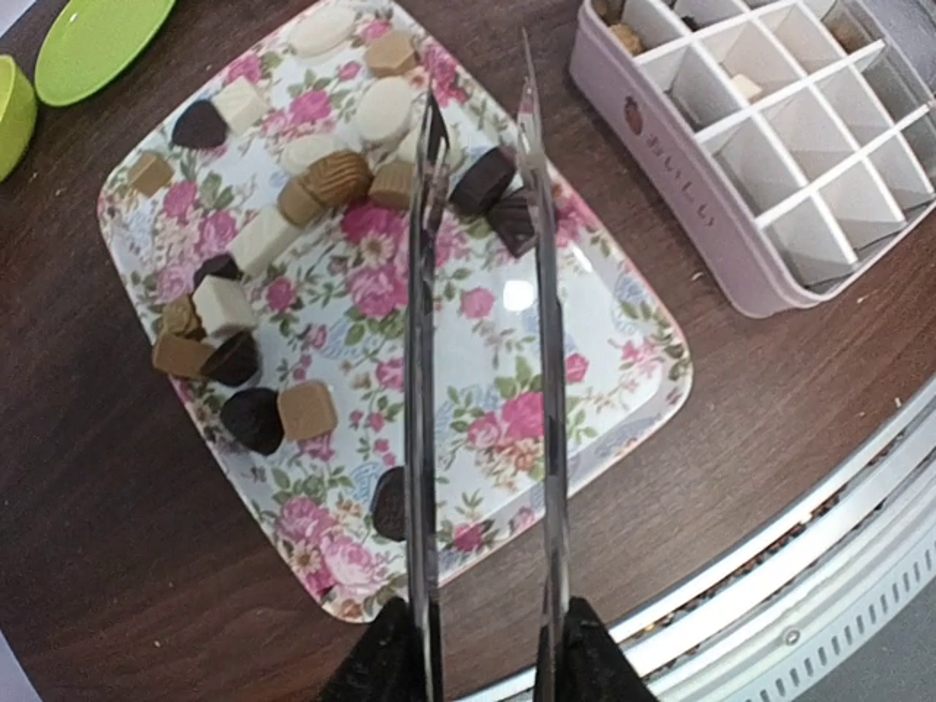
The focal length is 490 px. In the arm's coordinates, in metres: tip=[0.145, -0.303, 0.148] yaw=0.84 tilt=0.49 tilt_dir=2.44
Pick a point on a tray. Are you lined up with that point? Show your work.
Tray: at (329, 303)
Going straight down, the gripper lands at: (489, 497)
Offset right in the picture: about -0.079 m
Offset up in the picture: about 0.092 m
Picture right, in the arm's axes = (cos(yaw), sin(yaw)) = (cos(0.84), sin(0.84)) = (0.667, 0.745)
Picture up, in the arm's axes = (-sin(yaw), cos(yaw)) = (-0.745, 0.667)
Move = offset right * picture right + offset up * picture up = -0.079 * (0.667, 0.745) + 0.092 * (-0.745, 0.667) = (-0.121, 0.003) m
Goal = tip + move = (0.145, -0.303) + (-0.121, 0.003) = (0.024, -0.300) m
Length of the move = sqrt((-0.121)^2 + 0.003^2) = 0.121 m
Lined up (within 0.02 m)? 0.121 >= 0.02, so no
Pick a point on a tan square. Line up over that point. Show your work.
Tan square: at (307, 408)
Going straight down, the gripper lands at: (489, 497)
Offset right in the picture: about -0.085 m
Offset up in the picture: about 0.041 m
Picture right, in the arm's axes = (cos(yaw), sin(yaw)) = (cos(0.84), sin(0.84)) = (0.667, 0.745)
Picture up, in the arm's axes = (-sin(yaw), cos(yaw)) = (-0.745, 0.667)
Move = offset right * picture right + offset up * picture up = -0.085 * (0.667, 0.745) + 0.041 * (-0.745, 0.667) = (-0.087, -0.036) m
Goal = tip + move = (0.145, -0.303) + (-0.087, -0.036) = (0.058, -0.339) m
Length of the move = sqrt((-0.087)^2 + (-0.036)^2) = 0.094 m
Already lined up (within 0.02 m)? 0.094 >= 0.02, so no
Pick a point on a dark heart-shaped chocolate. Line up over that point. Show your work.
Dark heart-shaped chocolate: at (199, 127)
Going straight down, the gripper lands at: (489, 497)
Offset right in the picture: about -0.162 m
Offset up in the picture: about 0.192 m
Picture right, in the arm's axes = (cos(yaw), sin(yaw)) = (cos(0.84), sin(0.84)) = (0.667, 0.745)
Picture up, in the arm's axes = (-sin(yaw), cos(yaw)) = (-0.745, 0.667)
Move = offset right * picture right + offset up * picture up = -0.162 * (0.667, 0.745) + 0.192 * (-0.745, 0.667) = (-0.251, 0.007) m
Goal = tip + move = (0.145, -0.303) + (-0.251, 0.007) = (-0.106, -0.296) m
Length of the move = sqrt((-0.251)^2 + 0.007^2) = 0.251 m
Already lined up (within 0.02 m)? 0.251 >= 0.02, so no
